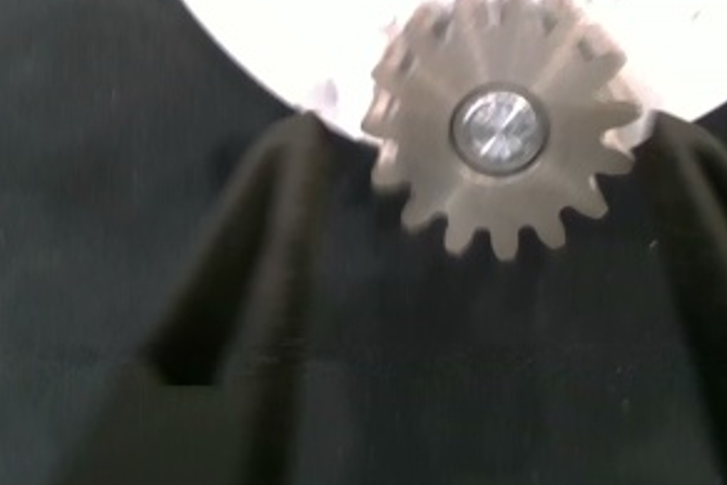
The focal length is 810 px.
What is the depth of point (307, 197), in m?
0.104
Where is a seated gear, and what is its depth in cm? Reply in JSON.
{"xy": [501, 120], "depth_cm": 11.2}
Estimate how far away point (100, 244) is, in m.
0.174
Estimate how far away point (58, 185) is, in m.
0.170
